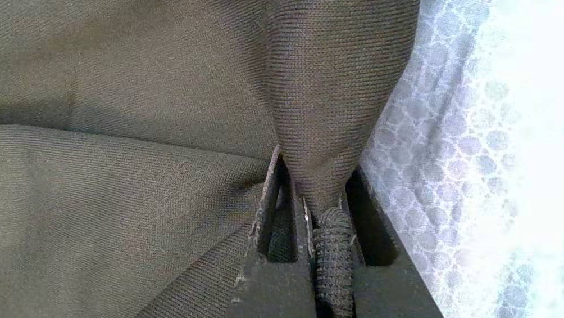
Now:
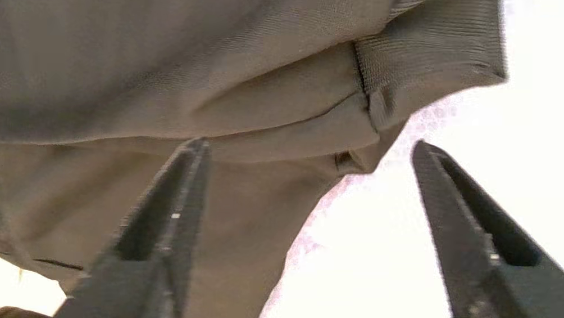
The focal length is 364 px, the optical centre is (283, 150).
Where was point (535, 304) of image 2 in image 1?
on the gripper
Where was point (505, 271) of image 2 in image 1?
on the gripper
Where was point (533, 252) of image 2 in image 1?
on the gripper
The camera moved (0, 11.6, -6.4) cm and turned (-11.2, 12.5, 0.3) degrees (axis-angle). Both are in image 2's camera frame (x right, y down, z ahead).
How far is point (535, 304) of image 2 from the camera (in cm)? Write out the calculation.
In image 1: it moves with the camera, so can't triangulate
Estimated depth ≈ 6.9 cm
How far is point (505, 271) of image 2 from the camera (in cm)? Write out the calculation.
In image 1: it moves with the camera, so can't triangulate
Estimated depth ≈ 7.6 cm
